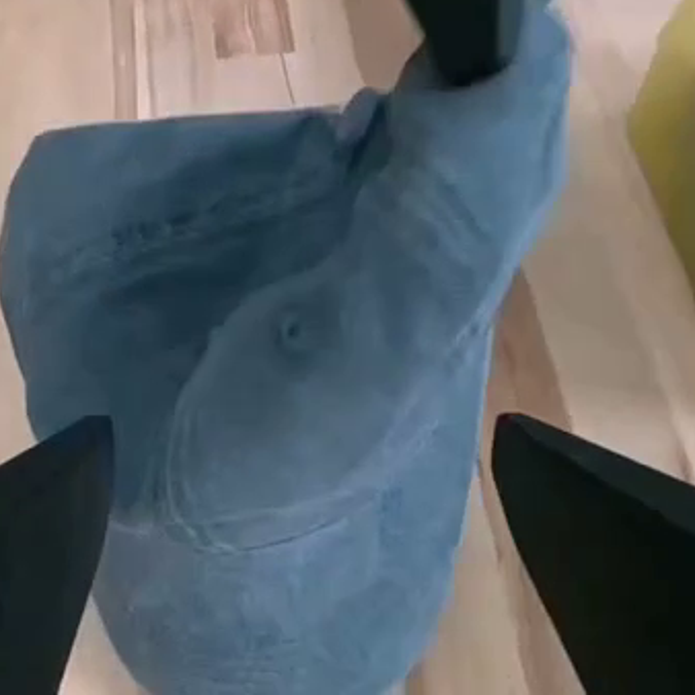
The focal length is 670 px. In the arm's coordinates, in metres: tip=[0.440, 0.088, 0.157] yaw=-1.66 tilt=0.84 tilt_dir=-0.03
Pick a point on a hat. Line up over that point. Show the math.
Hat: at (282, 385)
Spot straight below the gripper: (316, 473)
Gap right in the picture ≈ -0.006 m
Gap up in the picture ≈ 0.014 m
Picture right, in the arm's axes = (cos(yaw), sin(yaw)) = (cos(-1.66), sin(-1.66)) = (-0.089, -0.996)
Picture up, in the arm's axes = (-sin(yaw), cos(yaw)) = (0.996, -0.089)
Move = gap right × picture right + gap up × picture up = -0.006 × (-0.089, -0.996) + 0.014 × (0.996, -0.089) = (0.014, 0.005) m
Target = tip + move = (0.440, 0.088) + (0.014, 0.005) = (0.454, 0.093) m
Length of the move = √(0.014² + 0.005²) = 0.015 m
Already lined up (within 0.02 m)? 0.015 < 0.02, so yes
